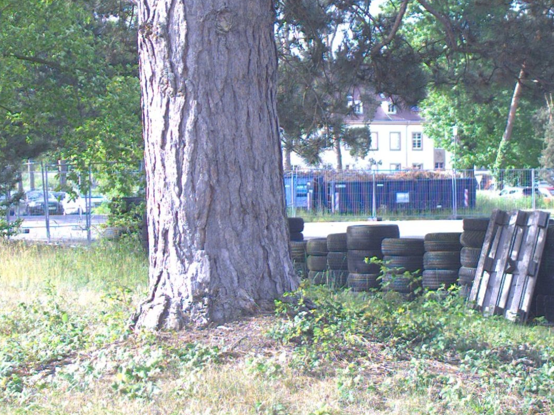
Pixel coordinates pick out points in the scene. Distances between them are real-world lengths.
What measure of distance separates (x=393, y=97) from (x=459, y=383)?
10171 millimetres

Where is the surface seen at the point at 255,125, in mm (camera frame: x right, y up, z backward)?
(-138, 529, -11643)

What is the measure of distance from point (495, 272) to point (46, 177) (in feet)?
81.9

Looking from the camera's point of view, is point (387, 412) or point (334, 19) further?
point (334, 19)

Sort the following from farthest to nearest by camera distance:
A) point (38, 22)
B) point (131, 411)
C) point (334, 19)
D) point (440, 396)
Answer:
point (38, 22)
point (334, 19)
point (440, 396)
point (131, 411)

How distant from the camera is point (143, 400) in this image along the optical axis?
9.55 metres

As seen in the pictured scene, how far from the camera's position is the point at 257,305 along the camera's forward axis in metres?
11.5

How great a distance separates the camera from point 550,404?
9482 mm

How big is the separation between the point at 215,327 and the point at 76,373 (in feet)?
3.49

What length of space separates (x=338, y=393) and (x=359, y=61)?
29.6 ft

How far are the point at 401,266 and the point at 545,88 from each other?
109 inches

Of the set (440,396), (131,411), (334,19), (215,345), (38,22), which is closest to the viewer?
(131,411)

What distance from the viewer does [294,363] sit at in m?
10.3

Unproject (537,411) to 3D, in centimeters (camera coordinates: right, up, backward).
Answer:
(136, -106, -947)

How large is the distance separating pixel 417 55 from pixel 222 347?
8035mm

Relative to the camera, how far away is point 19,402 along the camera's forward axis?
9.93m

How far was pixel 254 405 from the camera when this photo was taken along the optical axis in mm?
9408

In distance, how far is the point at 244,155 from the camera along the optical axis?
11604mm

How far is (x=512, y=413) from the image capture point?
938 cm

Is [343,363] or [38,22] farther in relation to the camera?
[38,22]

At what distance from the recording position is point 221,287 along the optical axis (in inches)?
453

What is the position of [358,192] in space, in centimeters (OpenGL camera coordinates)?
(324, 60, -7183)
